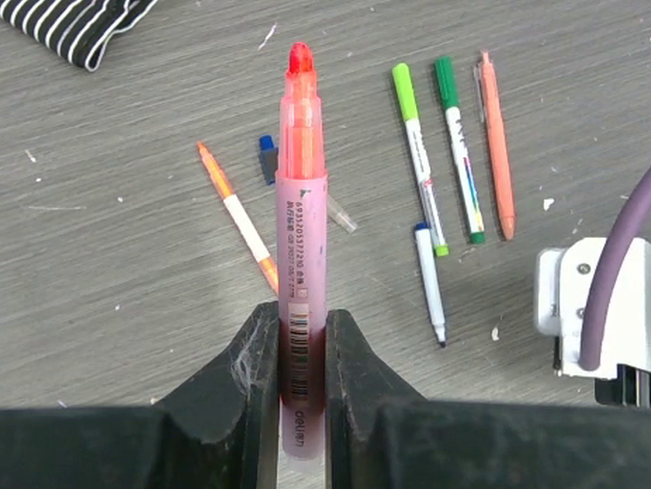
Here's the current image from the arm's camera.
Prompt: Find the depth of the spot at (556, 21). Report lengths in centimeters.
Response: 44.2 cm

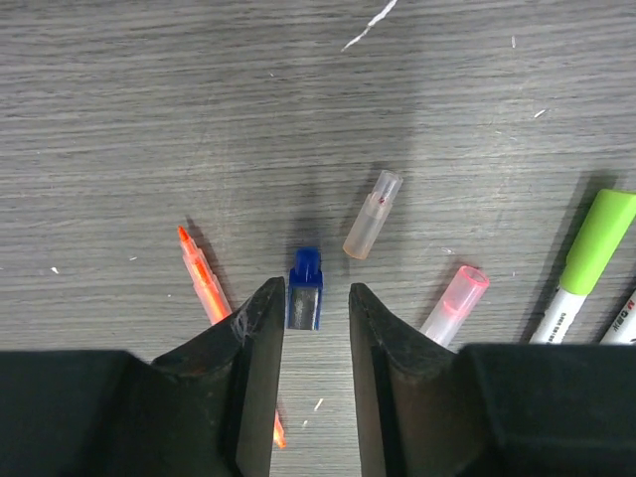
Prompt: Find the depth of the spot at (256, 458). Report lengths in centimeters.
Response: 8.7 cm

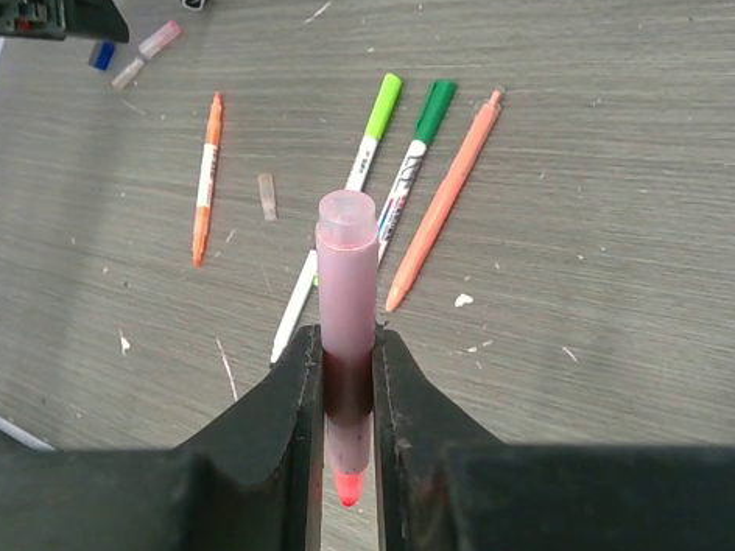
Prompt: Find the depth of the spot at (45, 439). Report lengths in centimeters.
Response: 50.4 cm

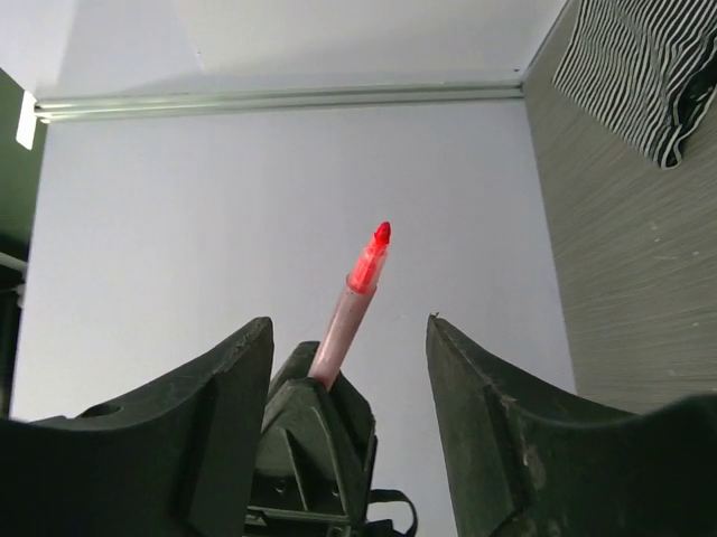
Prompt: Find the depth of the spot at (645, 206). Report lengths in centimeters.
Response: 51.1 cm

